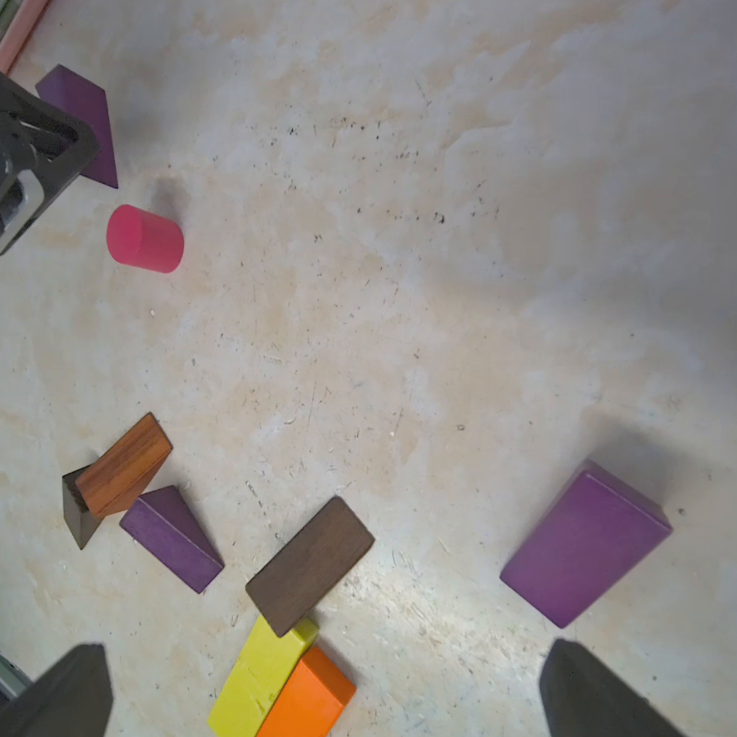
Which side edge of the image does the purple block @ (599, 530) fail to be nearer to than the dark brown block @ (313, 561), left or right?
left
Suppose the purple block @ (599, 530) gets bumped leftward in the photo. Does that move it toward the centre?
yes
